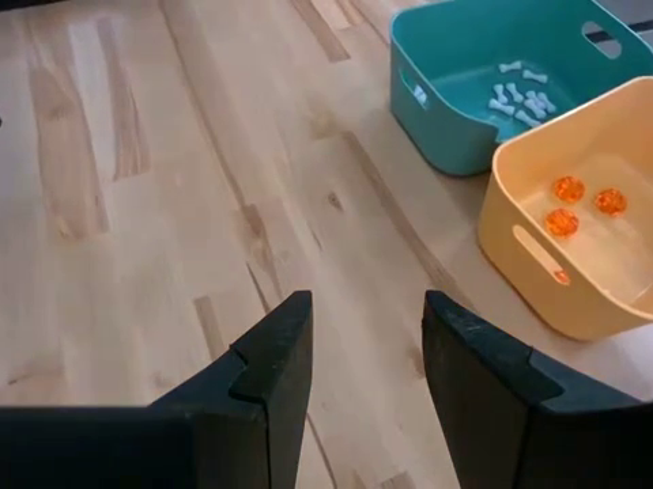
Is the gap between the camera and pixel x=131, y=341 smaller than 62 cm?
Answer: Yes.
Is the gap between the camera and pixel x=490, y=37 smaller than 100 cm?
Answer: Yes.
Is the gap between the camera and pixel x=546, y=337 smaller than 60 cm?
Answer: Yes.
